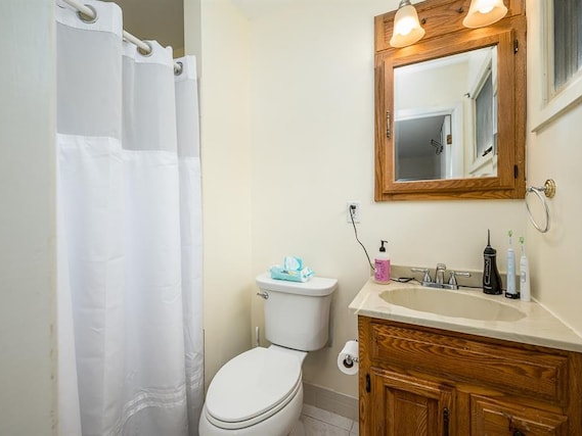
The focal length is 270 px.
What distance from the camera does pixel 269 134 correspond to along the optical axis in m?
1.72

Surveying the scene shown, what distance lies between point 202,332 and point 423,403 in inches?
39.0

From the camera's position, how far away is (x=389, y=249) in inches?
56.0

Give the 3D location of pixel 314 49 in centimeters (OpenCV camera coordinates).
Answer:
(14, -99, 159)

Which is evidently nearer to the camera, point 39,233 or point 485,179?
point 39,233

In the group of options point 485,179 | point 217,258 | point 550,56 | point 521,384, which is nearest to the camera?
point 521,384

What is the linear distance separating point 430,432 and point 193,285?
1098mm

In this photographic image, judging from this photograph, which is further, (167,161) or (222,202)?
(222,202)

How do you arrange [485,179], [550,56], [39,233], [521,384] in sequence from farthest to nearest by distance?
[485,179]
[550,56]
[521,384]
[39,233]

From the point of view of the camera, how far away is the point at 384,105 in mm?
1409

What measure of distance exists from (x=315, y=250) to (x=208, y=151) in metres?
0.82

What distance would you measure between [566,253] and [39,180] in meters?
1.31

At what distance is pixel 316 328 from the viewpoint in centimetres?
141

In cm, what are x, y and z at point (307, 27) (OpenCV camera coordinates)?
(10, -113, 160)

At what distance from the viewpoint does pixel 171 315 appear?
118cm

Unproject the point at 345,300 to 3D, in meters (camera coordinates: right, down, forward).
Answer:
(0.30, 0.46, 1.51)

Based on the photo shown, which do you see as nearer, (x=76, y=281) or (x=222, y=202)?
(x=76, y=281)

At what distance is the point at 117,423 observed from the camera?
1034 millimetres

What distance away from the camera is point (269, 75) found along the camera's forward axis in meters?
1.72

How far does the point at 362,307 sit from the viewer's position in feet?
3.33

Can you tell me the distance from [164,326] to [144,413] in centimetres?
39

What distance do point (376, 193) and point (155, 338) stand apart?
126cm

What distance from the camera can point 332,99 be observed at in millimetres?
1543
